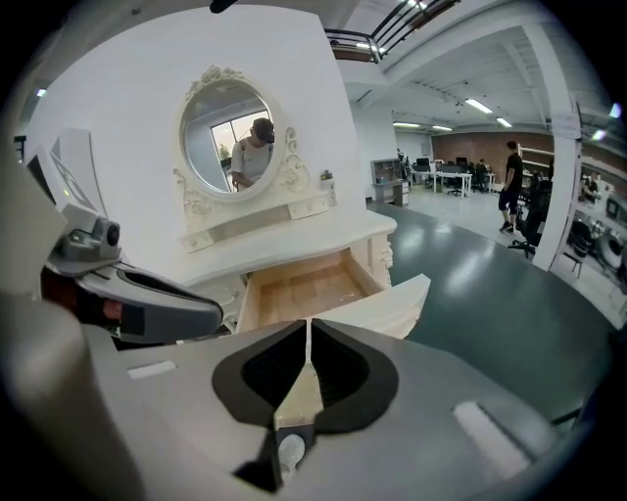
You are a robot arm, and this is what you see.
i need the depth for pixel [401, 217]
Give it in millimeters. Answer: 2414 millimeters
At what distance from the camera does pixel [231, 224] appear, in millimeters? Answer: 659 millimeters
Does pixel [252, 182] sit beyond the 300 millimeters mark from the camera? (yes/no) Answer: yes
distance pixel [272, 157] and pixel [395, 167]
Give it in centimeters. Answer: 411.8 centimeters
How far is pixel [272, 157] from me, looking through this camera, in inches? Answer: 23.6 inches
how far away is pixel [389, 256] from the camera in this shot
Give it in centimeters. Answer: 46.3 centimeters
